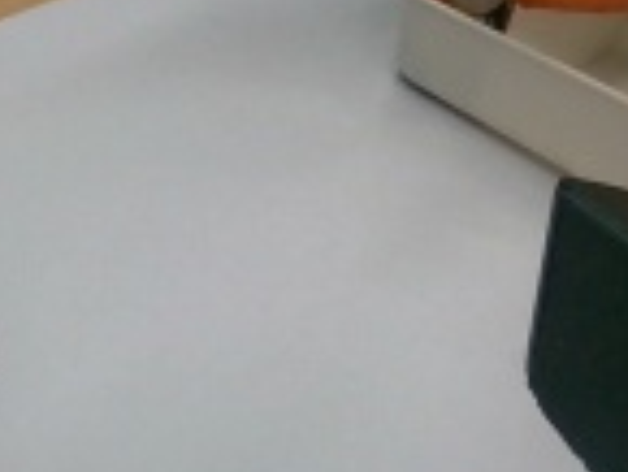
Query: Looking at this photo, what's the depth of the point at <469, 197>?
A) 16.3 inches
B) 24.6 inches
Result: A
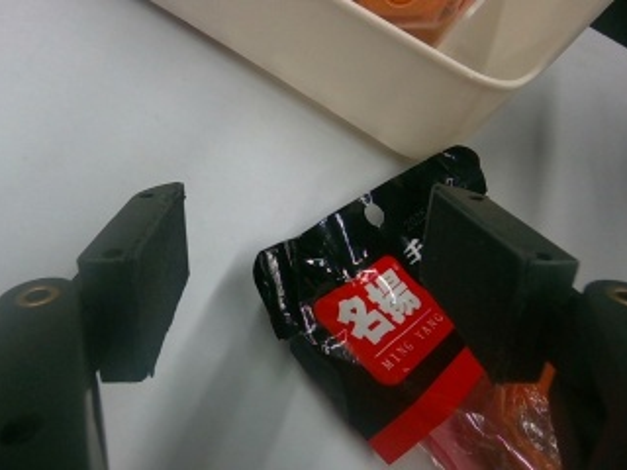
Query: Looking at this photo, what's the depth of the snack package at <383, 324>?
A) 3.1 inches
B) 5.2 inches
Result: B
